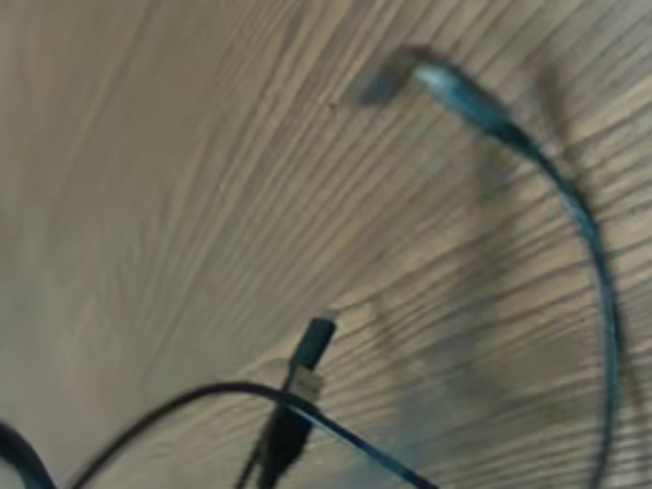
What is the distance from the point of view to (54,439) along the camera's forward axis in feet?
2.74

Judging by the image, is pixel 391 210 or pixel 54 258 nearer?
pixel 391 210

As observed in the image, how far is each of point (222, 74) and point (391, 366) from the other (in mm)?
176

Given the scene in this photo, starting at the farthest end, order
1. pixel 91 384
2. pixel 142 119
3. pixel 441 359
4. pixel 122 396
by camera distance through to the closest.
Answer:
pixel 91 384 > pixel 122 396 > pixel 142 119 > pixel 441 359

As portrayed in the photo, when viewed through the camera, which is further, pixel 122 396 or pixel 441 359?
pixel 122 396

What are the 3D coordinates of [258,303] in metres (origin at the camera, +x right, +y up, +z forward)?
(-0.036, -0.031, 0.450)

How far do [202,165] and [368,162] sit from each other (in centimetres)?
14.8

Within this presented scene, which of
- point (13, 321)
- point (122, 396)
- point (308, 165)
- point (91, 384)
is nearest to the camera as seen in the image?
point (308, 165)

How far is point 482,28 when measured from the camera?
0.28 m

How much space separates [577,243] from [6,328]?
0.76m

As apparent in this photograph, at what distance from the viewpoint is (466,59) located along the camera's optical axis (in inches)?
11.41

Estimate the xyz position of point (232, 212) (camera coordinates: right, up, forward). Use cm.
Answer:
(-5.0, 1.8, 44.9)

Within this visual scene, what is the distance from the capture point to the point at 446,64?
11.70 inches

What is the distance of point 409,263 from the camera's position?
34.1 cm

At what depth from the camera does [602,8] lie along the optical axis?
241mm

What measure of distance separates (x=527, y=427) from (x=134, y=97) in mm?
328

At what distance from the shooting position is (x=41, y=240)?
73.1 centimetres

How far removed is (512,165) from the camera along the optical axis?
0.28 meters

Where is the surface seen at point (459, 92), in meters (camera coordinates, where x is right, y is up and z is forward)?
(0.049, 0.056, 0.296)

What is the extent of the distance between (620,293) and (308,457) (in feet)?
0.77

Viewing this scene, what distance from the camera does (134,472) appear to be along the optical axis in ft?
2.18

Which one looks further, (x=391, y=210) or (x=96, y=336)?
(x=96, y=336)

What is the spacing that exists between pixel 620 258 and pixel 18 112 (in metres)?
0.58
